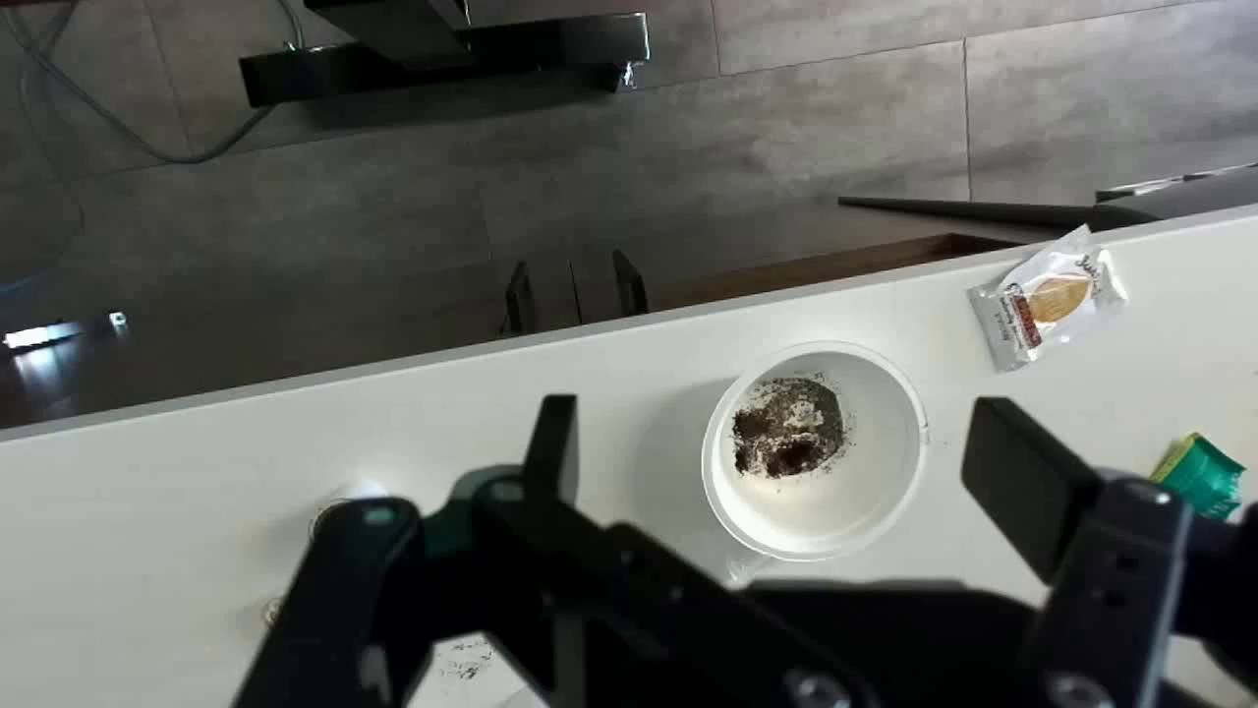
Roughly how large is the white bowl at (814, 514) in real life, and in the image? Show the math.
Actual size ≈ 15.2 cm
Edge pixels: (763, 553), (865, 348)
Size in the image = √((865 - 763)² + (553 - 348)²) = 229 px
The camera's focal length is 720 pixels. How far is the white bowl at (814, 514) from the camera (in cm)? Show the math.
Depth = focal length × actual size / size in the image = 720 × 15.2 / 229 = 47.8 cm
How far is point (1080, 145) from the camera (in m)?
1.510
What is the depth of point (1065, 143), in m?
1.504
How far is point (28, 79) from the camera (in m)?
1.184
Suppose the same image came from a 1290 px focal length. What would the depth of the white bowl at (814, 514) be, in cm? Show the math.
Depth = focal length × actual size / size in the image = 1290 × 15.2 / 229 = 85.6 cm
